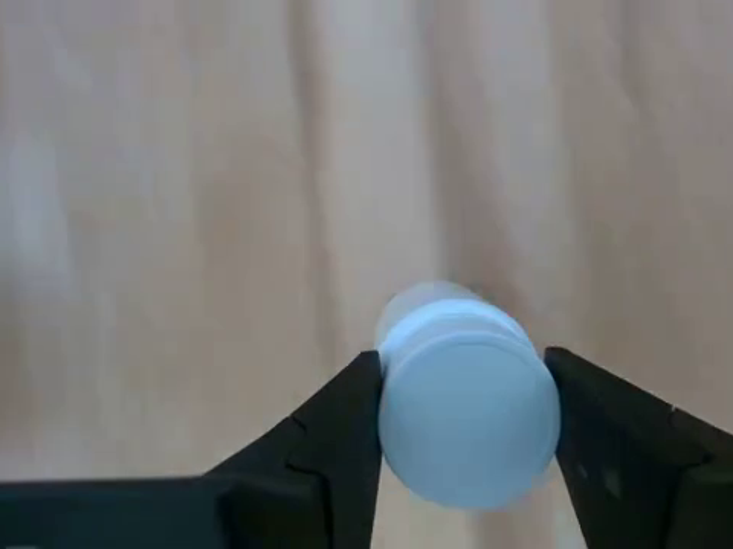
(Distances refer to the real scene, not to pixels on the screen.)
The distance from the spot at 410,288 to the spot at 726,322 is eleven centimetres.
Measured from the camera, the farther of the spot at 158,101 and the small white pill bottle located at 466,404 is the spot at 158,101.
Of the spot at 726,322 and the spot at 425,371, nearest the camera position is the spot at 425,371.
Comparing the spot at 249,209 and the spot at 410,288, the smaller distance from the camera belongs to the spot at 410,288.
